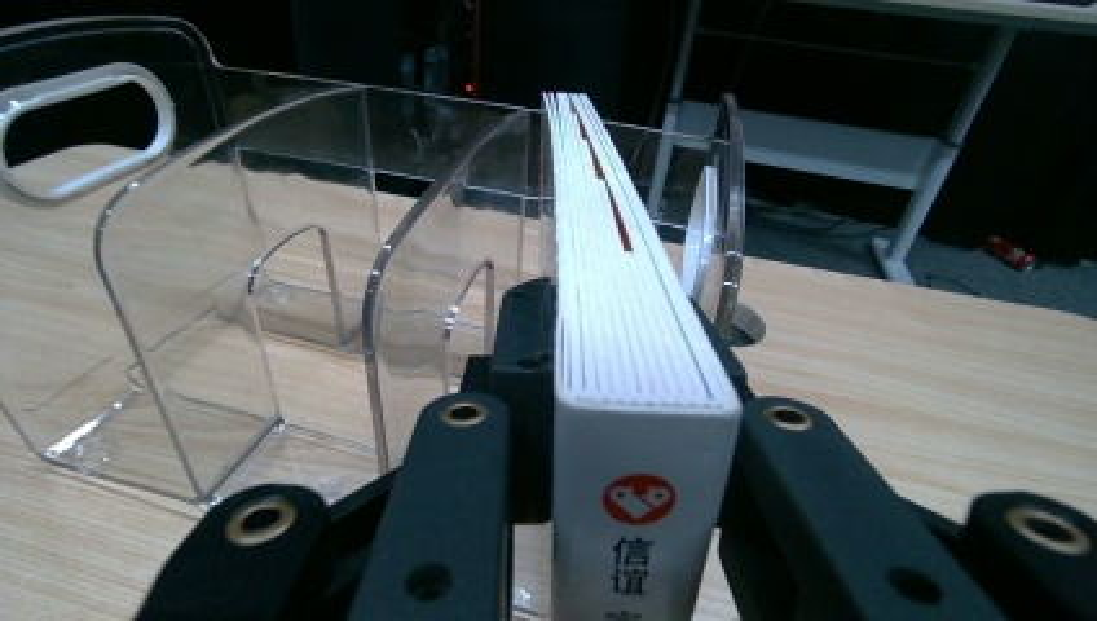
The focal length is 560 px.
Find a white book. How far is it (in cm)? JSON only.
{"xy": [622, 311], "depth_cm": 7.9}
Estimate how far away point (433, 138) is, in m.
0.26
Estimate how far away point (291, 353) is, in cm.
29.0
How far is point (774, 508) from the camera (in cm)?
6.3
